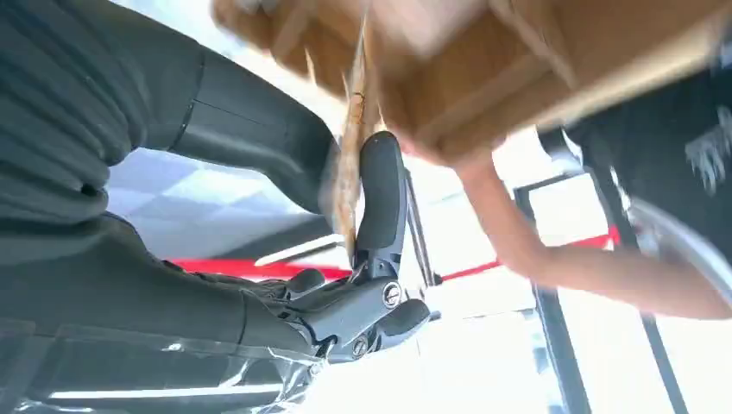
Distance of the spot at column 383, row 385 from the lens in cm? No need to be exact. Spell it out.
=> Three hundred sixteen centimetres.
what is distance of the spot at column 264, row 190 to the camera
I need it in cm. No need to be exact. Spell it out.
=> Two hundred sixty-two centimetres.
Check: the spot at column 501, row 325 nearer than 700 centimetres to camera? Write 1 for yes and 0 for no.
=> 1
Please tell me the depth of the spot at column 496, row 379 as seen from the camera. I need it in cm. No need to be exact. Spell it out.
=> Three hundred twenty-six centimetres.
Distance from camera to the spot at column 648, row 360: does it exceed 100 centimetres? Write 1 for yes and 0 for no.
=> 1
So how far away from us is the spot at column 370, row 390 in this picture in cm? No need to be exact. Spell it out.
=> Three hundred four centimetres.
